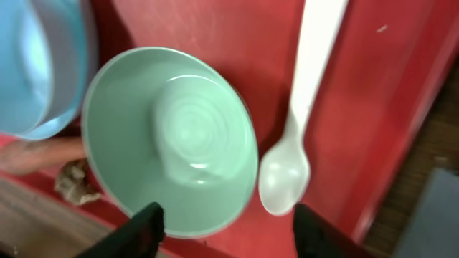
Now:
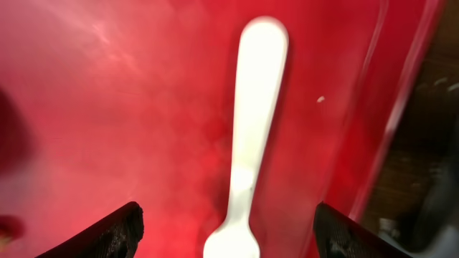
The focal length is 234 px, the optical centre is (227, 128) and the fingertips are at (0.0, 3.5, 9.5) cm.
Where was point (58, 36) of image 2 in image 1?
out of view
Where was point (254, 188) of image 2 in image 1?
[311, 108]
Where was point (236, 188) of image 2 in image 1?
[294, 105]
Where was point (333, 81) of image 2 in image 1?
[399, 9]
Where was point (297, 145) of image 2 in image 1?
[354, 72]
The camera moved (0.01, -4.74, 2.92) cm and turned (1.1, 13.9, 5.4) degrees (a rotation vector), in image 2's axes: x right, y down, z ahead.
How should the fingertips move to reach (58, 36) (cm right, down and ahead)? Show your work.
In image 1: out of view, so can't triangulate
Estimated depth ≈ 12.4 cm
Right of the camera ≈ -9.1 cm
Down from the camera ≈ -5.0 cm
From the fingertips = (right, down, depth) - fingertips = (-9.1, -5.0, 12.4) - (0.0, 3.5, 9.5) = (-9.1, -8.5, 2.9) cm
Between the fingers? no
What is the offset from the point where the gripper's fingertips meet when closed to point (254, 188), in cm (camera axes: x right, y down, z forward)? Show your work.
In image 1: (311, 108)
Lens distortion: small
Corrected for the turn = (311, 108) rotated by (-1.1, -13.9, -5.4) degrees = (249, 109)
Disparity in y = 109 - 188 = -79 px
Pixels from centre = 109 - 128 = -19 px
Depth = (focal length · move down - pixels from centre · move ahead) / disparity = (234 · (-4.74) - (-19) · 2.92) / (-79) = (-1109.16 - (-55.48)) / (-79) = -1053.68 / (-79) = 13.3 cm
Right of the camera = (x - centre x) · depth / focal length = (254 - 227) · 13.3 / 234 = 1.5 cm
Down from the camera = (y - centre y) · depth / focal length = (188 - 128) · 13.3 / 234 = 3.4 cm
From the fingertips = (right, down, depth) - fingertips = (1.5, 3.4, 13.3) - (0.0, 3.5, 9.5) = (1.5, -0.1, 3.8) cm
Between the fingers? no
